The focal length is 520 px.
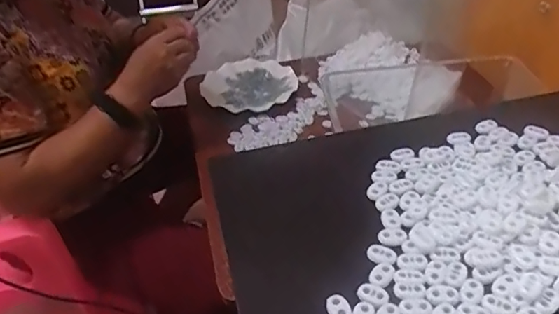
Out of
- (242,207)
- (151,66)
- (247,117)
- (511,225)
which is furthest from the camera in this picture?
(247,117)

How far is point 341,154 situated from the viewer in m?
0.529

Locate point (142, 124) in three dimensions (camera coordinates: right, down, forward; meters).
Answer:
(-0.248, -0.059, 0.935)

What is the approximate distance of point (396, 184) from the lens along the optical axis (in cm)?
45.9

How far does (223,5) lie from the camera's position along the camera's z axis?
138.8 centimetres

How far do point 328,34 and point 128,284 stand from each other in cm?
82.5

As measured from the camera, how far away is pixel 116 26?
113.9 centimetres

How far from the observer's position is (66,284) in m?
0.937

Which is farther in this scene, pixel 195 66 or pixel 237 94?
pixel 195 66

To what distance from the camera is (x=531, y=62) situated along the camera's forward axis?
955 millimetres

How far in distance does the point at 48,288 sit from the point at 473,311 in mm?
807

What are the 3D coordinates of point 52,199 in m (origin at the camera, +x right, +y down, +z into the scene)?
(-0.371, 0.069, 0.845)

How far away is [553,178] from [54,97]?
72.7 centimetres

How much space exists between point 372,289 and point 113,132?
1.967ft

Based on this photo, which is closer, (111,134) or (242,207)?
(242,207)

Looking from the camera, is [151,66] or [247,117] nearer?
[151,66]

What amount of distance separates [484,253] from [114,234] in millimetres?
950

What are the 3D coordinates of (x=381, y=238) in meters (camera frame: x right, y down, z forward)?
(0.080, 0.064, 0.409)

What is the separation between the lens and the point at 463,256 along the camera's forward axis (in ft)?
1.285

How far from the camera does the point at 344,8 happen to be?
4.461ft

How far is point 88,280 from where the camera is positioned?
0.934m

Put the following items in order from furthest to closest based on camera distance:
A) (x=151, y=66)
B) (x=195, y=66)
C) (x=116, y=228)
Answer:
(x=195, y=66), (x=116, y=228), (x=151, y=66)

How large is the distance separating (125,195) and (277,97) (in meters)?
0.385
